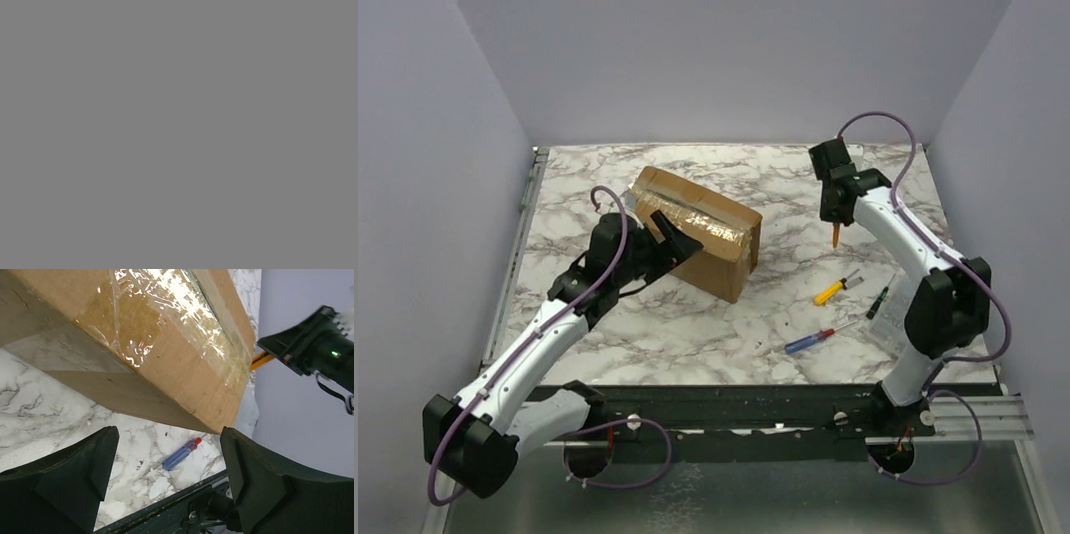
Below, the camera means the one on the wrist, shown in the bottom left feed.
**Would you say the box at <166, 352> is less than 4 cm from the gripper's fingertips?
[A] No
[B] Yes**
[A] No

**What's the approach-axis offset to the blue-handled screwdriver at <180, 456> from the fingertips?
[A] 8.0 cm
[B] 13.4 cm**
[B] 13.4 cm

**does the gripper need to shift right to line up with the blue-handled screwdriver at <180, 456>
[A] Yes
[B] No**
[A] Yes

